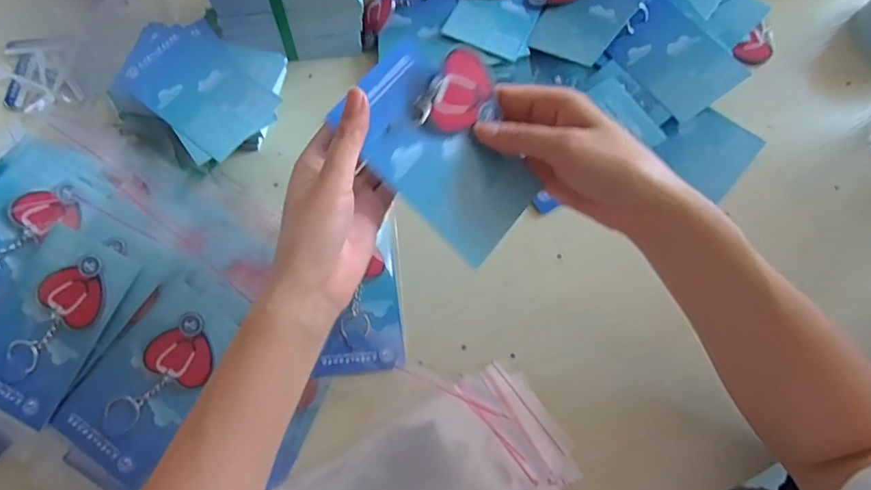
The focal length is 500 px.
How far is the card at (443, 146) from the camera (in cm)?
32.2
